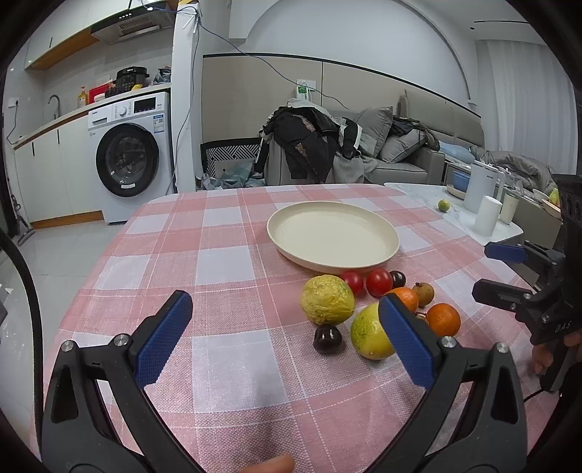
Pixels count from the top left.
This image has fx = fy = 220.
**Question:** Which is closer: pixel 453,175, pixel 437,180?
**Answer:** That's pixel 453,175.

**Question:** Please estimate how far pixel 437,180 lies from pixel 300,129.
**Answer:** I'd say 1.240 meters.

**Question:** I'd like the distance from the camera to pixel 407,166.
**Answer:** About 1.488 meters.

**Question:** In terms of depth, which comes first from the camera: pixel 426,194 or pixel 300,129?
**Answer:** I'd say pixel 426,194.

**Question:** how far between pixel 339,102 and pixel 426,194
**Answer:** I'd say 1.331 meters.

